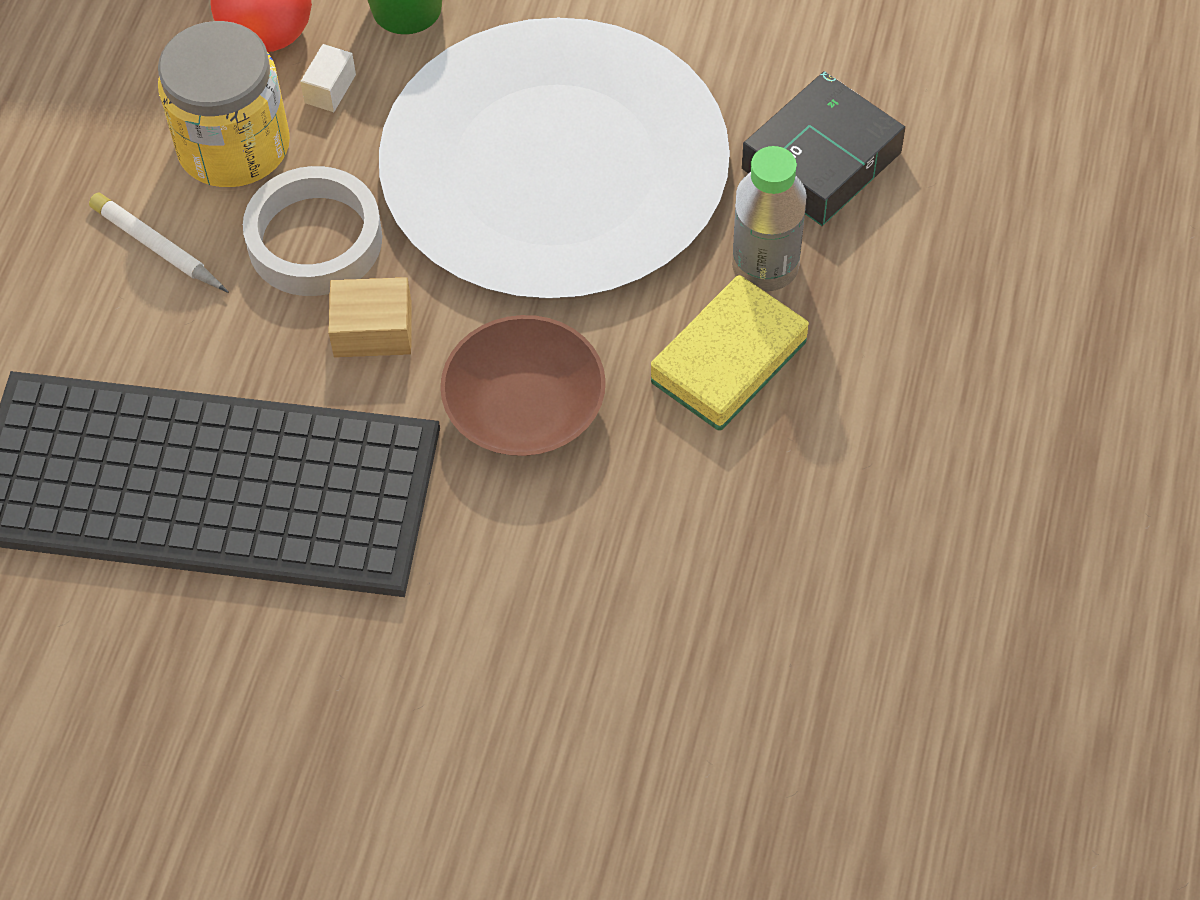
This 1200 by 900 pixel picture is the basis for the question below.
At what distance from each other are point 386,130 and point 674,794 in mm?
550

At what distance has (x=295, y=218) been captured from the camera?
1.634 m

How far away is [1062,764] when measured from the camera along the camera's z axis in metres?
1.412

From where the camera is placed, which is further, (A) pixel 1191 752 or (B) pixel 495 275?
(B) pixel 495 275

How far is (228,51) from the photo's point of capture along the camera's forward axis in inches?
62.55

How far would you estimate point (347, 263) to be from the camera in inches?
62.36

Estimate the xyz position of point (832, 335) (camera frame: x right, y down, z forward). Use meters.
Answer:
(0.162, -0.080, 1.576)

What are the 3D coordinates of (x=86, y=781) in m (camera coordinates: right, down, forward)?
(-0.323, 0.208, 1.417)

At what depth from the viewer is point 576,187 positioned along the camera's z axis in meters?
1.639

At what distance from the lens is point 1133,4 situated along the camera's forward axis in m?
1.723

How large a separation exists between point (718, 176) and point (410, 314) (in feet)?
0.805

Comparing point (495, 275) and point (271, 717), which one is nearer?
point (271, 717)

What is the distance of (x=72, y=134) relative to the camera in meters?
1.676

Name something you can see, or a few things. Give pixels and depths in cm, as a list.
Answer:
- bowl (523, 385): 155.4 cm
- marker (153, 240): 161.1 cm

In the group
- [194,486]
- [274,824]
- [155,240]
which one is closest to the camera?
[274,824]

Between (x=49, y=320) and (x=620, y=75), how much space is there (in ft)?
1.493

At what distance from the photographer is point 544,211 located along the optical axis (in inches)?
64.12

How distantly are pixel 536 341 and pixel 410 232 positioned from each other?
129 millimetres
